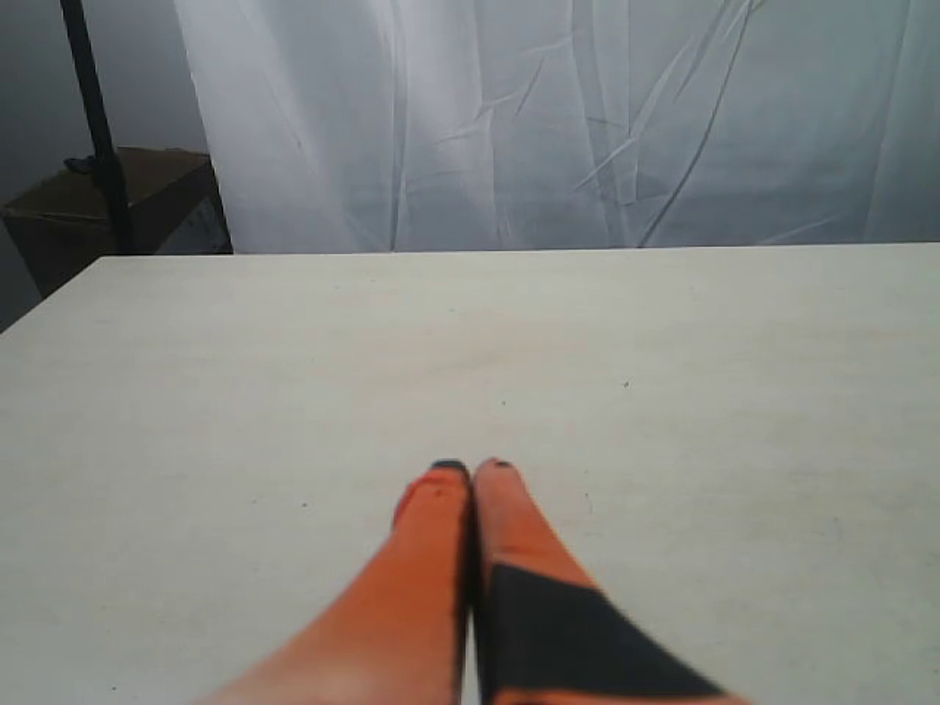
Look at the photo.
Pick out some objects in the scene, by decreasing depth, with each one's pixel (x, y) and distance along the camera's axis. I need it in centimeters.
- brown box: [59, 226]; 81.5 cm
- translucent plastic sheet: [332, 125]; 77.2 cm
- black metal pole: [107, 175]; 76.6 cm

